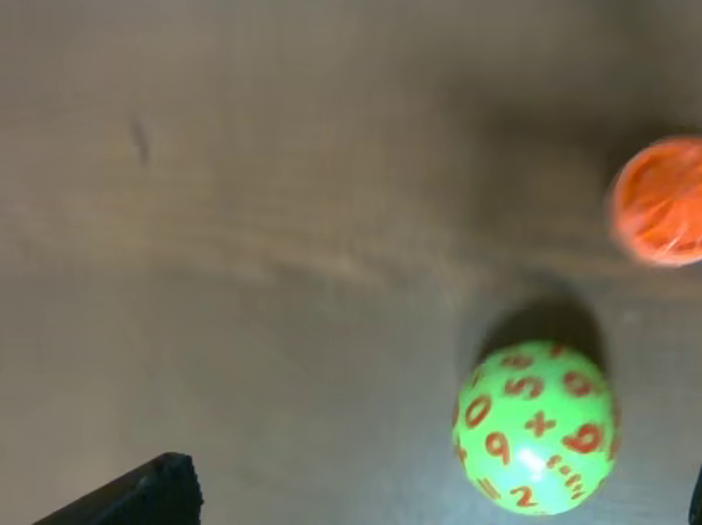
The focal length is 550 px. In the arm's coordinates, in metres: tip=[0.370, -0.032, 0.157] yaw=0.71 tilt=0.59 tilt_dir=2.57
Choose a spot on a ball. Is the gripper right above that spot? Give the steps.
Ball: pixel (536, 427)
Spot straight below the gripper: (486, 414)
Error right in the image ≈ 0.018 m
Error up in the image ≈ -0.004 m
Image right, in the arm's axes = (cos(yaw), sin(yaw)) = (cos(0.71), sin(0.71)) = (0.758, 0.652)
Image up, in the arm's axes = (-sin(yaw), cos(yaw)) = (-0.652, 0.758)
Move = error right × image right + error up × image up = 0.018 × (0.758, 0.652) + (-0.004) × (-0.652, 0.758) = (0.016, 0.009) m
New position = tip + move = (0.370, -0.032) + (0.016, 0.009) = (0.386, -0.023) m
Distance to move = √(0.016² + 0.009²) = 0.018 m
Lined up (within 0.02 m)? 0.018 < 0.02, so yes
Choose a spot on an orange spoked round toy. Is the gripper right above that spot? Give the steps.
Orange spoked round toy: pixel (679, 197)
Spot straight below the gripper: (486, 414)
Error right in the image ≈ 0.076 m
Error up in the image ≈ 0.086 m
Image right, in the arm's axes = (cos(yaw), sin(yaw)) = (cos(0.71), sin(0.71)) = (0.758, 0.652)
Image up, in the arm's axes = (-sin(yaw), cos(yaw)) = (-0.652, 0.758)
Move = error right × image right + error up × image up = 0.076 × (0.758, 0.652) + 0.086 × (-0.652, 0.758) = (0.002, 0.115) m
New position = tip + move = (0.370, -0.032) + (0.002, 0.115) = (0.372, 0.083) m
Distance to move = √(0.002² + 0.115²) = 0.115 m
Lined up (within 0.02 m)? 0.115 ≥ 0.02, so no
